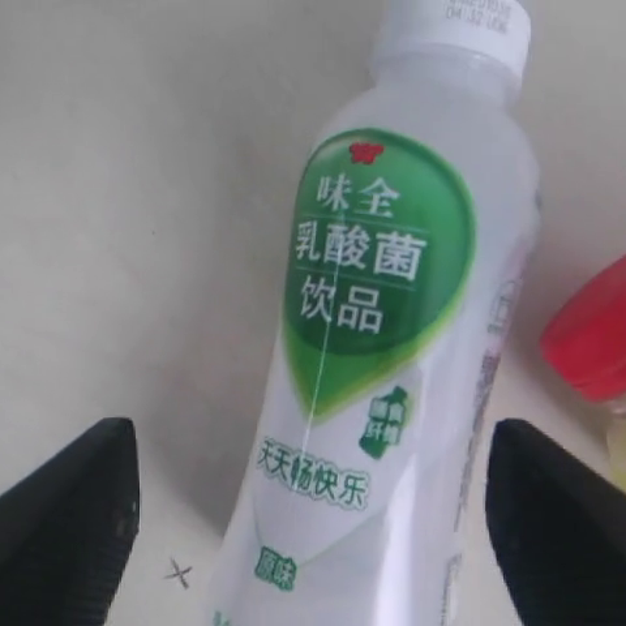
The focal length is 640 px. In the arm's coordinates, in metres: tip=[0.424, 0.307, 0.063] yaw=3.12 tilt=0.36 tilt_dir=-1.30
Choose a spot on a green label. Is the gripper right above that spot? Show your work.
Green label: pixel (381, 325)
Where the gripper would land: (318, 429)
Offset right in the image ≈ 0.013 m
Offset up in the image ≈ 0.024 m
Image right, in the arm's axes = (cos(yaw), sin(yaw)) = (cos(3.12), sin(3.12)) = (-1.000, 0.022)
Image up, in the arm's axes = (-sin(yaw), cos(yaw)) = (-0.022, -1.000)
Move = offset right * image right + offset up * image up = 0.013 * (-1.000, 0.022) + 0.024 * (-0.022, -1.000) = (-0.014, -0.024) m
New position = tip + move = (0.424, 0.307) + (-0.014, -0.024) = (0.410, 0.283) m
Length of the move = sqrt((-0.014)^2 + (-0.024)^2) = 0.028 m
Lined up (within 0.02 m)? 0.028 >= 0.02, so no
